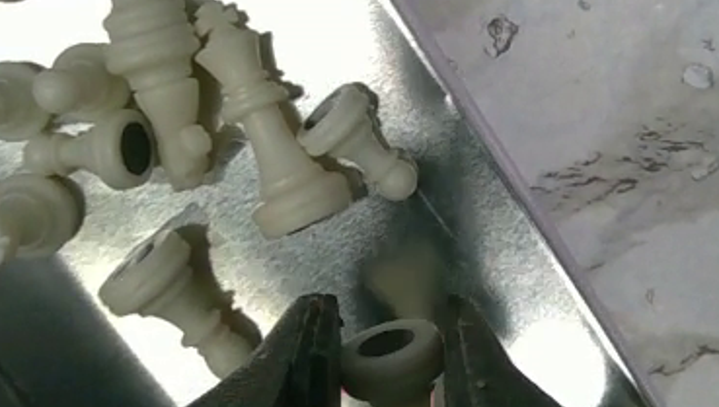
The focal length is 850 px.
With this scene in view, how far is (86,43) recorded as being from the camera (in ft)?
0.555

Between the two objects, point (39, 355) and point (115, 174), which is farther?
point (39, 355)

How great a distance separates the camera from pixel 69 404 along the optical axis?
0.189 m

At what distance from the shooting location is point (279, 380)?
0.102 meters

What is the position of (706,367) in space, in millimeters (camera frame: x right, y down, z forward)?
(76, 36, 180)

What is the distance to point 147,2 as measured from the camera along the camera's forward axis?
0.519 ft

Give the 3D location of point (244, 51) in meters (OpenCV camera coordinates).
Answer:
(-0.021, -0.029, 0.162)

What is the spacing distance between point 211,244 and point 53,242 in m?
0.031

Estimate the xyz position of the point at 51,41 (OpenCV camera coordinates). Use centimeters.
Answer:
(-6.1, -3.2, 17.3)

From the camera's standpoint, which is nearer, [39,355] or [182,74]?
[182,74]

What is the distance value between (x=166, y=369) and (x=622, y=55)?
4.60 inches

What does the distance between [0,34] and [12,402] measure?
3.06 inches

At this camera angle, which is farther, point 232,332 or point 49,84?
point 232,332

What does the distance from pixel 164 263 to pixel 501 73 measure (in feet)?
0.253

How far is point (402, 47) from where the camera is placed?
0.552 ft

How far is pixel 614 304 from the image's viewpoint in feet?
0.586

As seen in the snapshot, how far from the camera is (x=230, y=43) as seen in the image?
162 millimetres

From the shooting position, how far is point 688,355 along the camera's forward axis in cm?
18.0

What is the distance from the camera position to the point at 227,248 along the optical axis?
180mm

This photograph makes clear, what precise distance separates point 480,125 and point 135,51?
0.220 feet

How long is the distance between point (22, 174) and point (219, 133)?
41mm
